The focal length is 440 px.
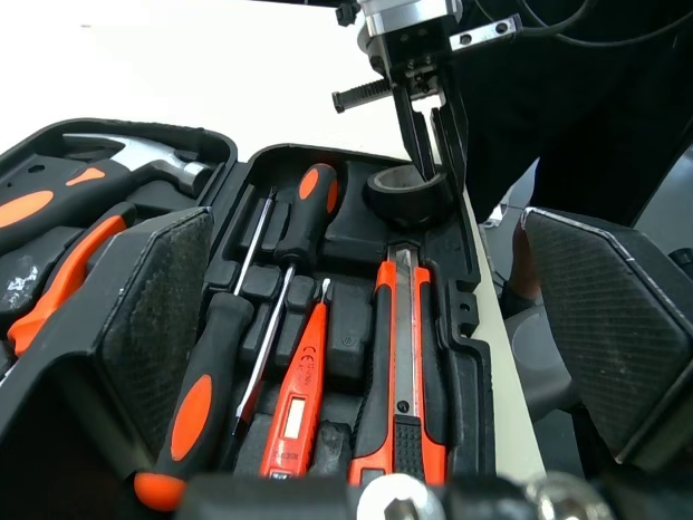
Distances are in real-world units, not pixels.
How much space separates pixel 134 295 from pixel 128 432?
20mm

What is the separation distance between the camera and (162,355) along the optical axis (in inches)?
2.76

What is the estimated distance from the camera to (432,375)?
0.659 feet

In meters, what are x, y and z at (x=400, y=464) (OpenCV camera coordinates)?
(0.021, 0.079, 0.169)

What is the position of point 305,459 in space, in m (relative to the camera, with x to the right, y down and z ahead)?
(-0.016, 0.077, 0.169)

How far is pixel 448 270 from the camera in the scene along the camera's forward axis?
0.24 meters

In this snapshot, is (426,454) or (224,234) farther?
(224,234)

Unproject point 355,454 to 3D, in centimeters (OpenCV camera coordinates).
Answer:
(0.4, 7.8, 17.5)

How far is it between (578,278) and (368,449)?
0.13 m

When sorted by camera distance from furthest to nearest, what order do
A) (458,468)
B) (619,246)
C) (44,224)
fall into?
(44,224), (458,468), (619,246)

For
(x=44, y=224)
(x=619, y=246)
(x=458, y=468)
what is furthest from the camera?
(x=44, y=224)

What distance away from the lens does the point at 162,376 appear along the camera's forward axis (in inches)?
2.77

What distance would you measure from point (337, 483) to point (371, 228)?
0.22 meters

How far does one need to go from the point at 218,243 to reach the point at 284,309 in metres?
0.06

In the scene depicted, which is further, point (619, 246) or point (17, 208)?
point (17, 208)

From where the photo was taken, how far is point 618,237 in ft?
0.23

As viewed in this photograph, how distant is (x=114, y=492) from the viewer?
64mm

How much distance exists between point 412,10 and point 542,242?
16.7 cm

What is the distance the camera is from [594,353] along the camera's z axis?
7.3 cm

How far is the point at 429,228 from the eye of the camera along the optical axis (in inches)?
10.59

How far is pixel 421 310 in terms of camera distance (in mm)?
226

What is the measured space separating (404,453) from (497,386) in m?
0.07

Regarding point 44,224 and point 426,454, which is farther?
point 44,224
